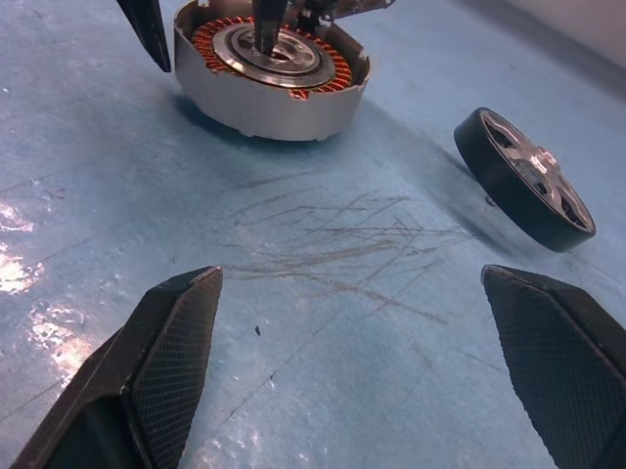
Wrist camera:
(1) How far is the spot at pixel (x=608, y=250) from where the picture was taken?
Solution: Roughly 22.8 cm.
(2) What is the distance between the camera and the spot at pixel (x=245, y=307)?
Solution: Roughly 13.3 cm.
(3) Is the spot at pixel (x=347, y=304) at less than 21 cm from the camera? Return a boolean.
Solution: True
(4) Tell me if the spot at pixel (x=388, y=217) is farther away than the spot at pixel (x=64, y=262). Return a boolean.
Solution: True
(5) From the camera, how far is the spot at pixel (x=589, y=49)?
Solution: Roughly 46.3 cm.
